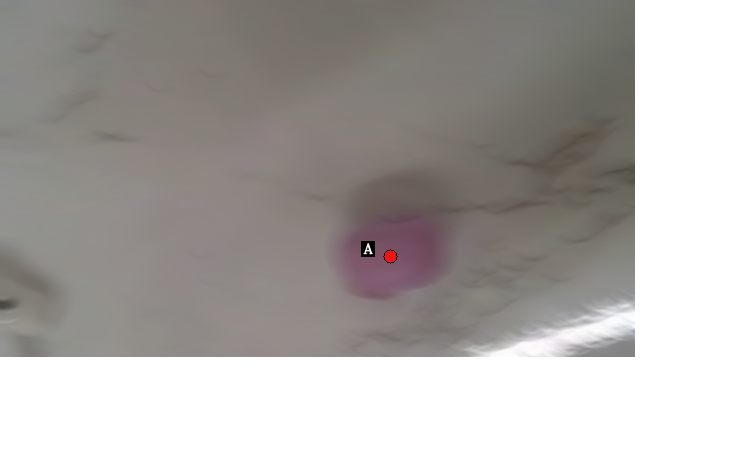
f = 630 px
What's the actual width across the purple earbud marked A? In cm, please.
roughly 1.5 cm
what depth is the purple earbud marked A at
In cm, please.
roughly 11.9 cm
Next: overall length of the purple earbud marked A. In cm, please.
roughly 2.1 cm
